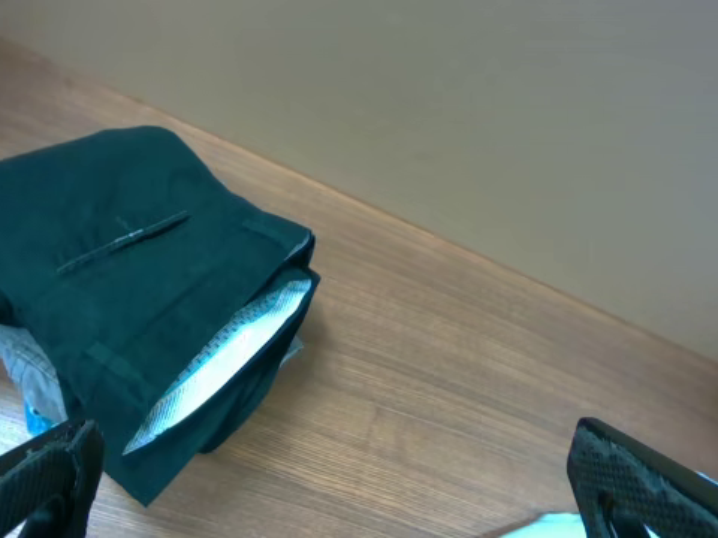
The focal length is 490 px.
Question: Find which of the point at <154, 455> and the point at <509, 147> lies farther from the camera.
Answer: point at <509, 147>

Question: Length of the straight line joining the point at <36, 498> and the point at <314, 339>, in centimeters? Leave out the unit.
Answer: 46.0

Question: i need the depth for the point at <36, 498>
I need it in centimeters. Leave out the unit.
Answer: 7.3

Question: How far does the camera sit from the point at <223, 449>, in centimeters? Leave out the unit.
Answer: 43.3

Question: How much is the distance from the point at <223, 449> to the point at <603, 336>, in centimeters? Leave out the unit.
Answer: 55.3

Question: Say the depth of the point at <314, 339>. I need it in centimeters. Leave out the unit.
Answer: 53.2

